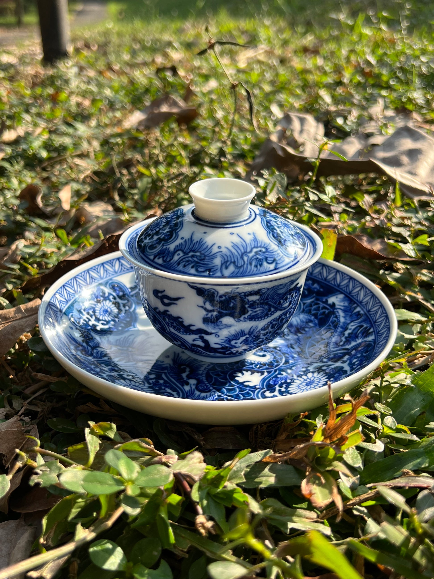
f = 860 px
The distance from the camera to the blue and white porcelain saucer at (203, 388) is 40 cm.
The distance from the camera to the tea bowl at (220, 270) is 37 cm.
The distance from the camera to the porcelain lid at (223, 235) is 38 cm.
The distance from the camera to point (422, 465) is 36 cm.
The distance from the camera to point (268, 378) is 40 cm.
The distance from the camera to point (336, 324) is 44 cm.
